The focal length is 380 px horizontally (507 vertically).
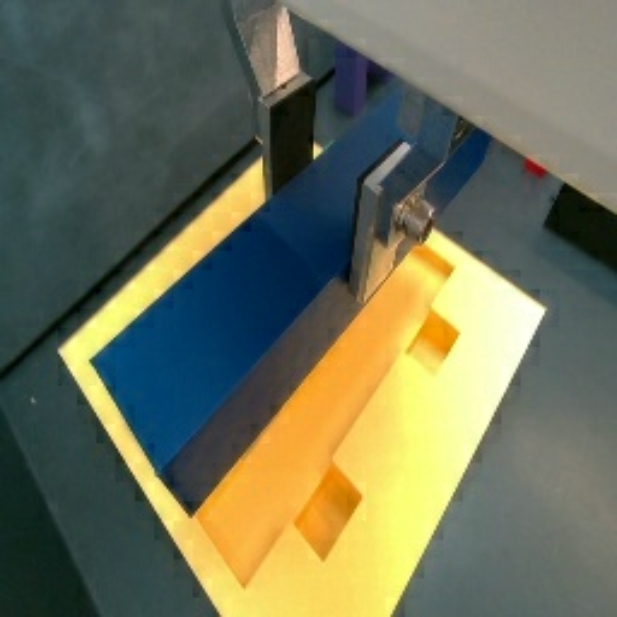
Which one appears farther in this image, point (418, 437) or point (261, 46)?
point (418, 437)

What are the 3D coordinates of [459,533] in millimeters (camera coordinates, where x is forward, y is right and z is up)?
(240, 101, -107)

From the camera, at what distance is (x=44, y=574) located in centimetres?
22.0

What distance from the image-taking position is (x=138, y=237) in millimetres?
353

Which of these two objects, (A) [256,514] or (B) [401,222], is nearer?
(B) [401,222]

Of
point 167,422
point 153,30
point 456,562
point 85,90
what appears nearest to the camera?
point 167,422

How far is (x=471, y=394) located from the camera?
22.3 centimetres

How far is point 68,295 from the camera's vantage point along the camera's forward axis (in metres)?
0.325

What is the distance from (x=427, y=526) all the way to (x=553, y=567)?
102 millimetres

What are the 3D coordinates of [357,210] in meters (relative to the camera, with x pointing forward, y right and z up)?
(0.116, 0.017, 0.023)

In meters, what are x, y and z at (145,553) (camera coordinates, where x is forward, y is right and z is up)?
(0.244, -0.101, -0.118)

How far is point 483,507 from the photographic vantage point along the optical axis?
0.808 feet

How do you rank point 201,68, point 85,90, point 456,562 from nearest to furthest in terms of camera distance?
point 456,562, point 85,90, point 201,68

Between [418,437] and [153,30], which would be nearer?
[418,437]

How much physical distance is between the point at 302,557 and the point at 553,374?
219 millimetres

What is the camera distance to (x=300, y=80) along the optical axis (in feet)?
0.427

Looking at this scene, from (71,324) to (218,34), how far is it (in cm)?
25.5

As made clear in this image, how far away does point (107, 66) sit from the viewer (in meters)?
0.331

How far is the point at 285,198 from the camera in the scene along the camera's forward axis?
0.142m

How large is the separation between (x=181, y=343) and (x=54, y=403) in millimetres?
246

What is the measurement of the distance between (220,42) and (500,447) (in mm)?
377

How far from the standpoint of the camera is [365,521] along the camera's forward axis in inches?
7.74

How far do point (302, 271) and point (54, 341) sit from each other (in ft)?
0.949
